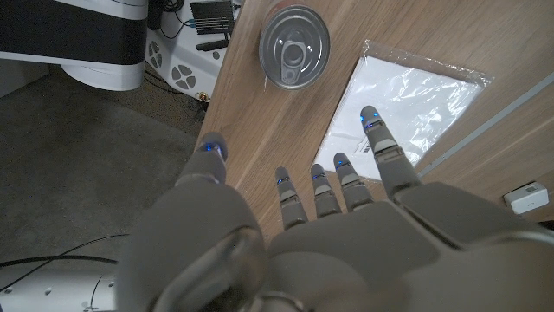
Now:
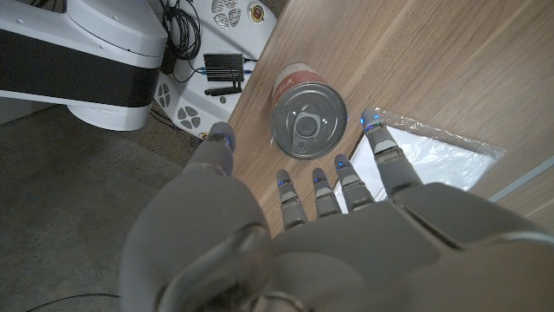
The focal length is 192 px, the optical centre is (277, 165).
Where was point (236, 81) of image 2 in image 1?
[228, 33]
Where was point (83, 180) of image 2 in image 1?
[91, 149]
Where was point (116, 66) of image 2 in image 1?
[102, 19]
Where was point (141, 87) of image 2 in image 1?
[131, 42]
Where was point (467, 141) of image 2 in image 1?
[457, 70]
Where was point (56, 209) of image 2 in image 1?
[72, 176]
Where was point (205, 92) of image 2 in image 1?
[197, 47]
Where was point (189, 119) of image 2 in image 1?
[184, 78]
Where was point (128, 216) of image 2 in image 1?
[139, 180]
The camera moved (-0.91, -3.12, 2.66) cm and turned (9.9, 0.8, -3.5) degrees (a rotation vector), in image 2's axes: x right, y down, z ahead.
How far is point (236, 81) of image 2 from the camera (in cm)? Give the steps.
Match in image 1: (228, 33)
Lens distortion: small, but non-square pixels can throw off triangulation
Estimated depth ≈ 75.1 cm
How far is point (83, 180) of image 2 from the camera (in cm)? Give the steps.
Match in image 1: (91, 149)
Lens distortion: small
Corrected for the turn = (91, 149) rotated by (-9.9, -0.8, 3.5) degrees = (87, 171)
Disparity in y = 171 − 180 = -9 px, too small to triangulate
Estimated depth ≈ 93.3 cm
